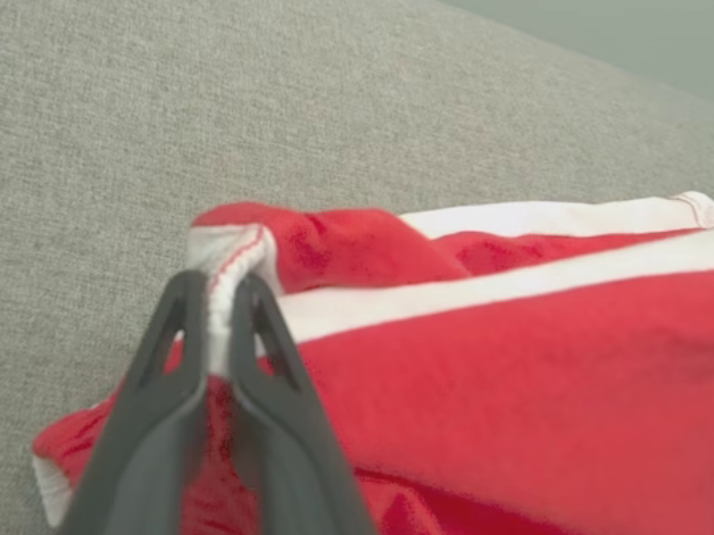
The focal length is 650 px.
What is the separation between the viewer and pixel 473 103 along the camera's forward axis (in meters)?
0.312

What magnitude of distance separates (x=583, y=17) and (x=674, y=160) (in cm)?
49.6

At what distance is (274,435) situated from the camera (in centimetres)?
7.5

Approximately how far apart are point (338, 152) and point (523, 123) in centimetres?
11.6

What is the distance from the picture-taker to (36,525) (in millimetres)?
133

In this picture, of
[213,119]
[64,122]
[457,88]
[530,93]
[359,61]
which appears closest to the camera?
[64,122]

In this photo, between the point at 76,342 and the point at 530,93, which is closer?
the point at 76,342

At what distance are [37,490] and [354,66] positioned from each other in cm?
21.3

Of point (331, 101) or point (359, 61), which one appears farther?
point (359, 61)

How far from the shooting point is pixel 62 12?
21.5cm

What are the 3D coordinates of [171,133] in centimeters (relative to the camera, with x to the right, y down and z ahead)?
(-6.1, -4.5, 20.9)

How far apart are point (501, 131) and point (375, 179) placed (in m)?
0.088

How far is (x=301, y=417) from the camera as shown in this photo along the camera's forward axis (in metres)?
0.077

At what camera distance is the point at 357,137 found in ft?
0.837

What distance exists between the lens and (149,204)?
18.9 cm

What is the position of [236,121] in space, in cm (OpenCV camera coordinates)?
(-4.2, -5.2, 22.8)

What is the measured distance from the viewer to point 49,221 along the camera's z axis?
0.555ft

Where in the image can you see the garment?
(623, 466)
